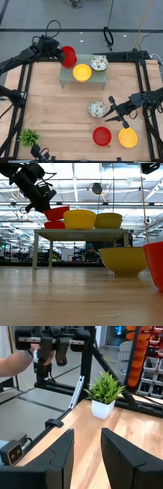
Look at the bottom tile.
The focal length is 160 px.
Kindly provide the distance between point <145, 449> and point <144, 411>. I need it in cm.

Roughly 20.9 centimetres.

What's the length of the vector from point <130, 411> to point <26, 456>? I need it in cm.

Roughly 43.0 centimetres.

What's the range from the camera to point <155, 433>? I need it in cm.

Roughly 52.6 centimetres.

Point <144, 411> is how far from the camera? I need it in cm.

Roughly 62.7 centimetres.

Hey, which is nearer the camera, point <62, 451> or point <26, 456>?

Point <62, 451>.

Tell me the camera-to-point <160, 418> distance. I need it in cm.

Roughly 60.6 centimetres.

